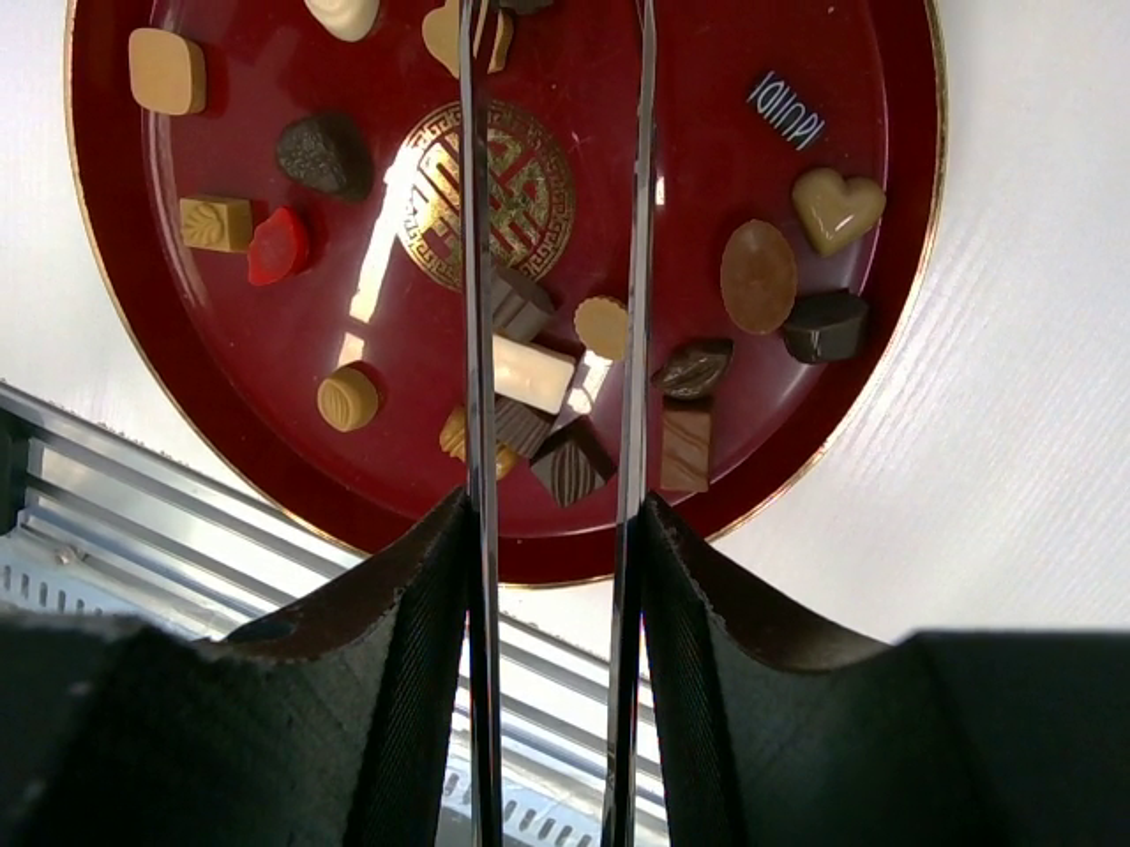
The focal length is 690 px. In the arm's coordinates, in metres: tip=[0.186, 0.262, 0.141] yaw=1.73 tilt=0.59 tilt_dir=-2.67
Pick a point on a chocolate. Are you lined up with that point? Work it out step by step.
Chocolate: at (696, 366)
Spot straight below the gripper: (625, 370)
Offset right in the image ≈ 0.027 m
Offset up in the image ≈ 0.005 m
Image right, in the arm's axes = (cos(yaw), sin(yaw)) = (cos(1.73), sin(1.73)) = (-0.159, 0.987)
Image up, in the arm's axes = (-sin(yaw), cos(yaw)) = (-0.987, -0.159)
Move = offset right × image right + offset up × image up = 0.027 × (-0.159, 0.987) + 0.005 × (-0.987, -0.159) = (-0.009, 0.026) m
New position = tip + move = (0.186, 0.262) + (-0.009, 0.026) = (0.177, 0.288) m
Length of the move = √((-0.009)² + 0.026²) = 0.028 m
Lined up (within 0.02 m)? 0.028 ≥ 0.02, so no
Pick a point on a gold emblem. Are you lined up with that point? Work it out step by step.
Gold emblem: at (532, 186)
Spot straight below the gripper: (625, 370)
Offset right in the image ≈ -0.035 m
Offset up in the image ≈ 0.066 m
Image right, in the arm's axes = (cos(yaw), sin(yaw)) = (cos(1.73), sin(1.73)) = (-0.159, 0.987)
Image up, in the arm's axes = (-sin(yaw), cos(yaw)) = (-0.987, -0.159)
Move = offset right × image right + offset up × image up = -0.035 × (-0.159, 0.987) + 0.066 × (-0.987, -0.159) = (-0.060, -0.045) m
New position = tip + move = (0.186, 0.262) + (-0.060, -0.045) = (0.126, 0.217) m
Length of the move = √((-0.060)² + (-0.045)²) = 0.075 m
Lined up (within 0.02 m)? 0.075 ≥ 0.02, so no
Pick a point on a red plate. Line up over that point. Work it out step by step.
Red plate: at (241, 353)
Spot straight below the gripper: (625, 370)
Offset right in the image ≈ -0.164 m
Offset up in the image ≈ -0.002 m
Image right, in the arm's axes = (cos(yaw), sin(yaw)) = (cos(1.73), sin(1.73)) = (-0.159, 0.987)
Image up, in the arm's axes = (-sin(yaw), cos(yaw)) = (-0.987, -0.159)
Move = offset right × image right + offset up × image up = -0.164 × (-0.159, 0.987) + (-0.002) × (-0.987, -0.159) = (0.028, -0.162) m
New position = tip + move = (0.186, 0.262) + (0.028, -0.162) = (0.214, 0.100) m
Length of the move = √(0.028² + (-0.162)²) = 0.164 m
Lined up to begin with (within 0.02 m)? 0.164 ≥ 0.02, so no
